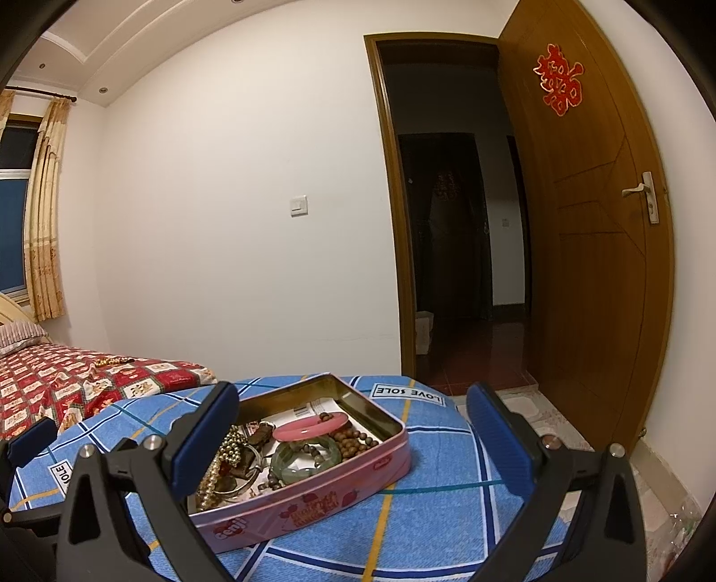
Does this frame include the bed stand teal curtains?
no
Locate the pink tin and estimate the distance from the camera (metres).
(313, 506), 0.15 meters
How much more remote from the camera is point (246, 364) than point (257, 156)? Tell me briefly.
That's about 0.25 meters.
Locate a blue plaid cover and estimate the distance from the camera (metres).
(430, 519), 0.14 meters
